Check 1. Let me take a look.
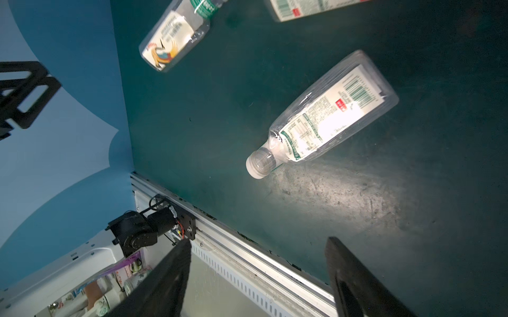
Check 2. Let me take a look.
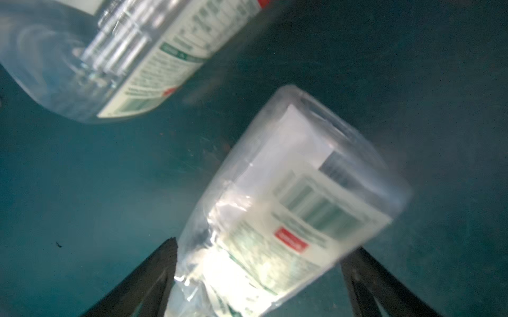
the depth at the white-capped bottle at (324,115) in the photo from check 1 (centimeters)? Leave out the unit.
18.4
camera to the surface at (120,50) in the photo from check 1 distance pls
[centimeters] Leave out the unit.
57.0
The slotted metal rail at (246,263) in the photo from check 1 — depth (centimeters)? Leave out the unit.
38.6
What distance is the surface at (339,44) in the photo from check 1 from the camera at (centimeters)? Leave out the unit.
21.2
